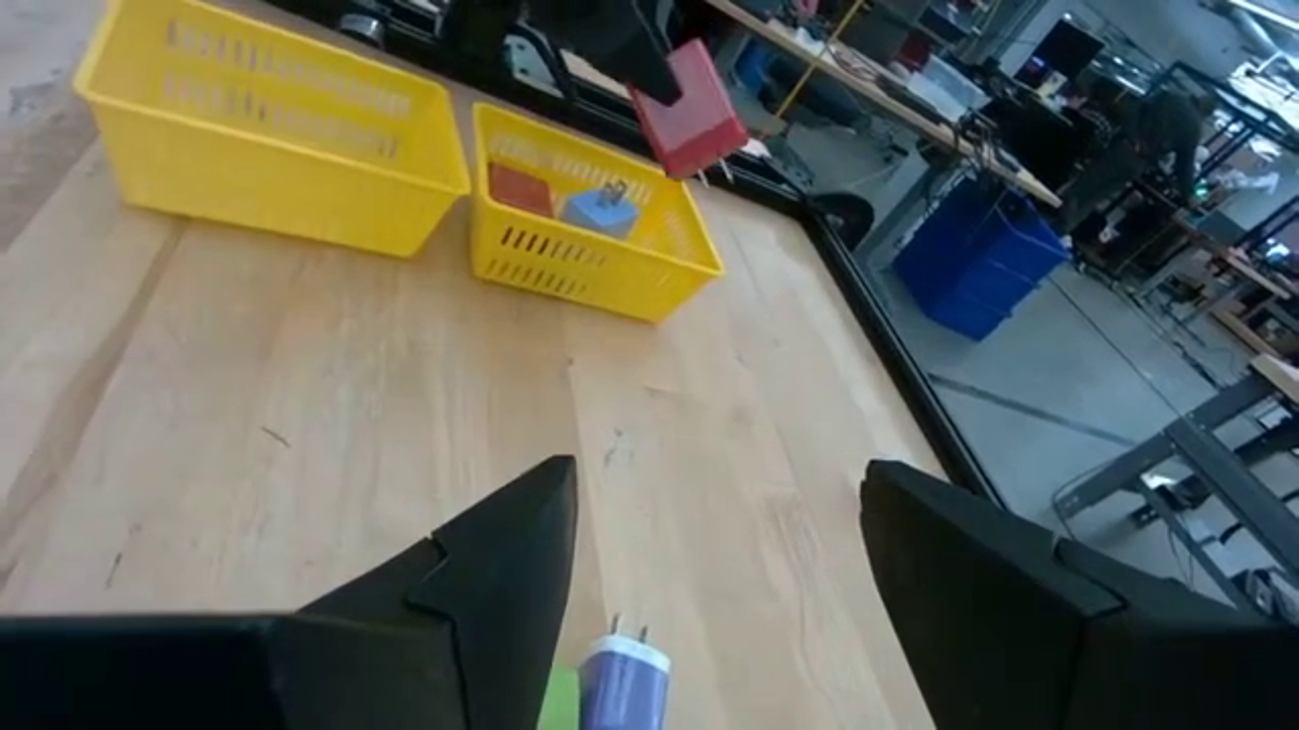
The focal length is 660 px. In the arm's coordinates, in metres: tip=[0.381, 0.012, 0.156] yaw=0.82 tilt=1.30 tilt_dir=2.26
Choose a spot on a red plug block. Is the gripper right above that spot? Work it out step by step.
Red plug block: at (697, 132)
Where the gripper would land: below the picture
Offset right in the picture ≈ 0.022 m
Offset up in the picture ≈ 0.270 m
Picture right, in the arm's axes = (cos(yaw), sin(yaw)) = (cos(0.82), sin(0.82)) = (0.682, 0.731)
Picture up, in the arm's axes = (-sin(yaw), cos(yaw)) = (-0.731, 0.682)
Move = offset right × picture right + offset up × picture up = 0.022 × (0.682, 0.731) + 0.270 × (-0.731, 0.682) = (-0.182, 0.200) m
Goal = tip + move = (0.381, 0.012) + (-0.182, 0.200) = (0.199, 0.212) m
Distance to move = √((-0.182)² + 0.200²) = 0.270 m
Lined up (within 0.02 m)? 0.270 ≥ 0.02, so no
